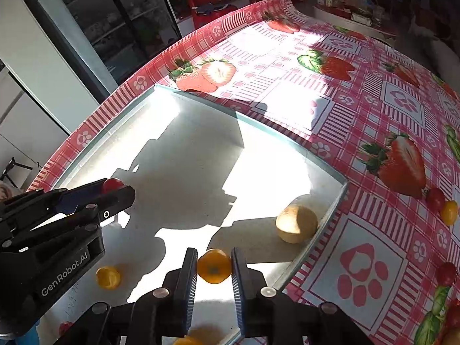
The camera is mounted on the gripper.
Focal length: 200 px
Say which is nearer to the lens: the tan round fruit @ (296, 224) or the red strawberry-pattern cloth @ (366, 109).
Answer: tan round fruit
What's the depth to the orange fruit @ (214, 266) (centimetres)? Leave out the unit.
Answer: 10.5
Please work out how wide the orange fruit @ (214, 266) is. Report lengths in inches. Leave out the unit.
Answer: 0.7
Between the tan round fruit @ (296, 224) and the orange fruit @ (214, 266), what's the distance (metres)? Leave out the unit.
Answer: 0.054
